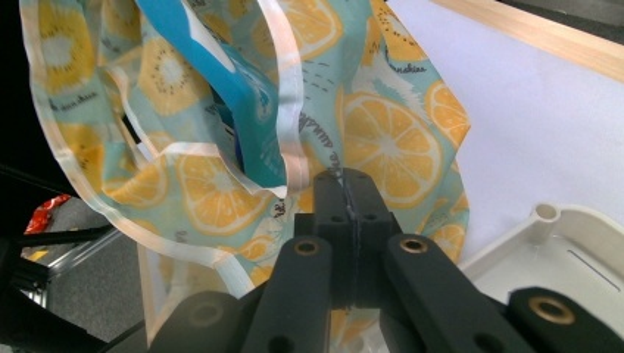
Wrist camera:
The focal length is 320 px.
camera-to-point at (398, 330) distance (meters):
0.07
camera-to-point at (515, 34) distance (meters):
0.40
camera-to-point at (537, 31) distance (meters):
0.39
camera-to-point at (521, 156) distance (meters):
0.29
